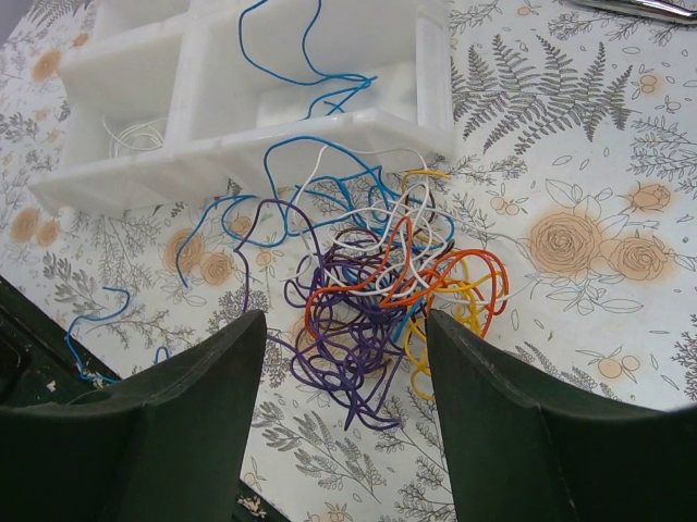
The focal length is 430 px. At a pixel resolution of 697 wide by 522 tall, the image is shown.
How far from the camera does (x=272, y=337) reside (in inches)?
12.15

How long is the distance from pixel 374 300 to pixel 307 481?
12.4 centimetres

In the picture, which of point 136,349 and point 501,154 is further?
point 136,349

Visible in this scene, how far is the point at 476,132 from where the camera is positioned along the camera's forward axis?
30.5 cm

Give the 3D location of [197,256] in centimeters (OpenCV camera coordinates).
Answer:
(-12.5, -0.8, 35.4)

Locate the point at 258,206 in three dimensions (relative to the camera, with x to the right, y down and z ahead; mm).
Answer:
(-72, -48, 341)

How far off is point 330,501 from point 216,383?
207mm

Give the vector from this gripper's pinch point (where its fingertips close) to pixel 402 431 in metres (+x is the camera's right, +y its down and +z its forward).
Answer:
(0.034, 0.083, 0.113)

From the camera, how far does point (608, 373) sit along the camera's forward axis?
0.773 ft

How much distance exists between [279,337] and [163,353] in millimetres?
102

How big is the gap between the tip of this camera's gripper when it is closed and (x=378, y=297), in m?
0.117

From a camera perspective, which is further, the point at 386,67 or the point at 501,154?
the point at 386,67

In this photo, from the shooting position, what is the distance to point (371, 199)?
0.316 m

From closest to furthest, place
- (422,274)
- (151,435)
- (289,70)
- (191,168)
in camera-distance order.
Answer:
1. (151,435)
2. (422,274)
3. (191,168)
4. (289,70)

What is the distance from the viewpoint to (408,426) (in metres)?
0.262

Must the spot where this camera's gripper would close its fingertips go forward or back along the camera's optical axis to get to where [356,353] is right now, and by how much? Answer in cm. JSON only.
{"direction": "forward", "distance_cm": 13.3}

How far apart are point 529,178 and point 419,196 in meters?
0.073

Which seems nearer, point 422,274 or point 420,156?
point 422,274

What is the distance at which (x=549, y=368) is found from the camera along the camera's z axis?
246mm

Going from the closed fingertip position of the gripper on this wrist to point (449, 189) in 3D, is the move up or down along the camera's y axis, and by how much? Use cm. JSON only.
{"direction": "up", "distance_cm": 7.2}

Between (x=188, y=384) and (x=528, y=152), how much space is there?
274 mm

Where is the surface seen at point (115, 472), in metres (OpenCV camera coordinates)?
(-0.031, 0.028, 0.057)

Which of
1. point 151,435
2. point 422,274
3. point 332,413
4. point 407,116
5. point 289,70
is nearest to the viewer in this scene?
point 151,435

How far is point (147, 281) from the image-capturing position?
36.3 centimetres

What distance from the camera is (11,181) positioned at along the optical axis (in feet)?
1.548

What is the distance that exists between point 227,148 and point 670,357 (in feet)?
0.936

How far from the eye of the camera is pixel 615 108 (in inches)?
10.92
